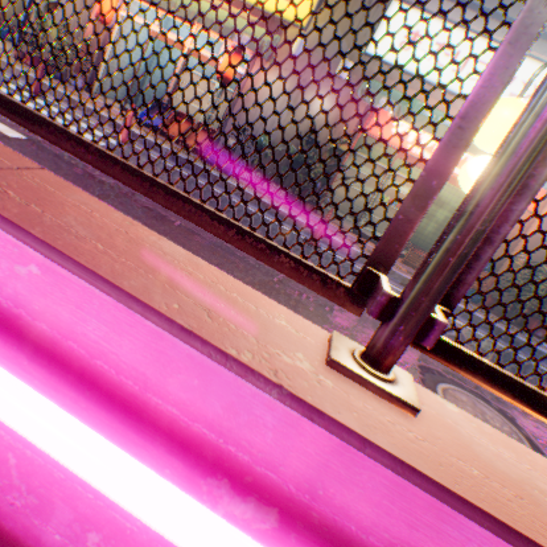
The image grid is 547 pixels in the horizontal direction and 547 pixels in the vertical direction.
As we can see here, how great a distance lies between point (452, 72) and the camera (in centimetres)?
1012

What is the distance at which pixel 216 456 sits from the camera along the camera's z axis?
1016 millimetres

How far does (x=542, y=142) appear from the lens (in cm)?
101

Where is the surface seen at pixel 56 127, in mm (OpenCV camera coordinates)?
(-785, -527, 1424)

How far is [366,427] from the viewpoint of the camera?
1.00m

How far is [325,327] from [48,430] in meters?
4.35

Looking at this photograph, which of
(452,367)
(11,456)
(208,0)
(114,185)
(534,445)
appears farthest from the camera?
(208,0)

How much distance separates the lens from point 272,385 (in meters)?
0.96

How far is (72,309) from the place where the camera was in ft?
3.28

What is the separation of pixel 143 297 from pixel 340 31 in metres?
11.4

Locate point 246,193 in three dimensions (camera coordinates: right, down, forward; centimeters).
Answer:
(-66, -186, 961)

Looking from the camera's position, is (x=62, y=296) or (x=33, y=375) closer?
(x=62, y=296)

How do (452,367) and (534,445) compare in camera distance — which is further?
(534,445)

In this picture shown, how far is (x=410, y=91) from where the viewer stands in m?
10.5

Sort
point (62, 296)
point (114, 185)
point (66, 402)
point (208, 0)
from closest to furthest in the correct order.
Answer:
1. point (62, 296)
2. point (66, 402)
3. point (114, 185)
4. point (208, 0)

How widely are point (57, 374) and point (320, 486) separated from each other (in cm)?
69

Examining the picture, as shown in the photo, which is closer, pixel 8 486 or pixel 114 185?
pixel 8 486

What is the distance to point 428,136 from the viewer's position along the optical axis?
10.6 meters

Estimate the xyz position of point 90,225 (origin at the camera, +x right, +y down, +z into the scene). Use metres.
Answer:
(-0.55, -0.15, 1.21)

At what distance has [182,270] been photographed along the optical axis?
126cm

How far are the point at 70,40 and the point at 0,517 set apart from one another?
13.6 m

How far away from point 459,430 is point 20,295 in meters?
1.22

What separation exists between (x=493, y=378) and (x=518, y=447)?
0.65 ft
